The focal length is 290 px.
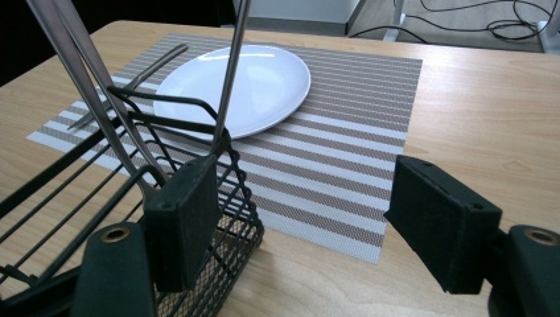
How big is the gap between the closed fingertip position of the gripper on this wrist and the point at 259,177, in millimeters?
173

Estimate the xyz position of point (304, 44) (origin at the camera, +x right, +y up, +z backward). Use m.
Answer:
(0.041, 0.182, -0.453)

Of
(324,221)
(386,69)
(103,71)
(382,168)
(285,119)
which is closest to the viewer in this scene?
(103,71)

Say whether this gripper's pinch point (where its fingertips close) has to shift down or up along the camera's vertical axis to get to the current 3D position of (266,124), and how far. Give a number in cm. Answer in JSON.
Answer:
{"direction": "up", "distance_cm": 4.5}

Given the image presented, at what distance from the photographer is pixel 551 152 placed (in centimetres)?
26.4

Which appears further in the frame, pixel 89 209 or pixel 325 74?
pixel 325 74

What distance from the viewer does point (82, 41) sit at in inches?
6.14

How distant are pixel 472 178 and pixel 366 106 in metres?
0.133

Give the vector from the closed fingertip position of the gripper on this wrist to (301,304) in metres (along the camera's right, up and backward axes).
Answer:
(0.007, -0.095, -0.091)

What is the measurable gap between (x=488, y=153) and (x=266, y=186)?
21.4 centimetres

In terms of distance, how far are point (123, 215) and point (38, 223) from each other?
8.8cm

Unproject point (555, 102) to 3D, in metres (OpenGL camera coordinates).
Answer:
(0.297, 0.061, -0.306)

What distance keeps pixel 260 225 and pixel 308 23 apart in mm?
1847

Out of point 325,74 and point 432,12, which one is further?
point 432,12

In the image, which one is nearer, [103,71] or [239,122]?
[103,71]

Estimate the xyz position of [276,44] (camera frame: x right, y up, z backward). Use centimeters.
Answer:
(-0.3, 18.6, -46.4)

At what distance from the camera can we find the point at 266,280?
217mm

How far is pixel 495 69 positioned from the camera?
0.356 meters

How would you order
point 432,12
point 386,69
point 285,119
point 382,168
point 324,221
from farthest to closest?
point 432,12, point 386,69, point 285,119, point 382,168, point 324,221

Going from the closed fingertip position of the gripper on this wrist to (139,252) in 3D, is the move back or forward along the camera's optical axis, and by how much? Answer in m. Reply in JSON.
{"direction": "back", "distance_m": 0.053}

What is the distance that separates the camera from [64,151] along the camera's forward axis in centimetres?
34.4

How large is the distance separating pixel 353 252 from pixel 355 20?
1991mm

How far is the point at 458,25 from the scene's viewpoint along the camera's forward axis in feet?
5.557

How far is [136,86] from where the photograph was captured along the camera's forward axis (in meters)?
0.427

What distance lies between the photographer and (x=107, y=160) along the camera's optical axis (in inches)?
12.77

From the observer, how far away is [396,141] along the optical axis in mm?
294

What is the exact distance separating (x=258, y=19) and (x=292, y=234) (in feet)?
6.500
